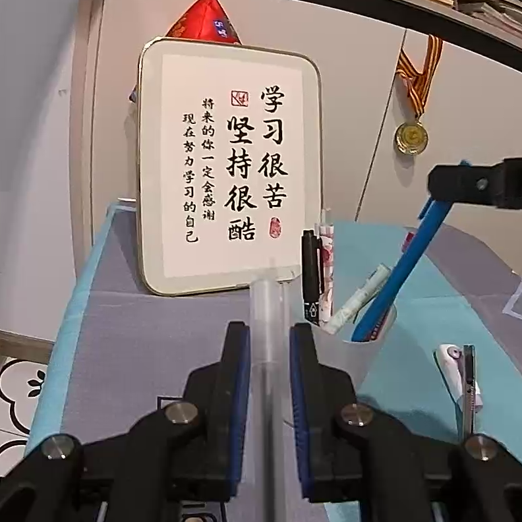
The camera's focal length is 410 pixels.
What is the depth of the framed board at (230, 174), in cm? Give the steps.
Actual size ≈ 23.7 cm
Endpoints: (230, 45), (230, 288)
Size in pixels = 288 - 45 = 243 px
Distance = focal length · actual size / size in pixels = 410 · 23.7 / 243 = 40.0 cm
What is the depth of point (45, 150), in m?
0.590
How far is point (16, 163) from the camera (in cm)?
59.2
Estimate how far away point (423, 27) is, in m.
0.637
